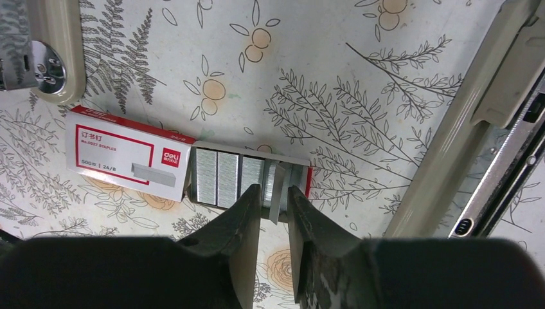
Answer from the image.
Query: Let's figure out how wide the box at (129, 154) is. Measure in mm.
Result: Looks like 39 millimetres.
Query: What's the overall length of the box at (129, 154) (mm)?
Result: 69 millimetres end to end.
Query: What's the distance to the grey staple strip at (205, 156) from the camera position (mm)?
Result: Roughly 155 millimetres.
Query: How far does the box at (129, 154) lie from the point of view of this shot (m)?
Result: It's about 0.156 metres away.
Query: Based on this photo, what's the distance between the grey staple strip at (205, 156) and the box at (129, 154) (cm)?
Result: I get 4.3 centimetres.
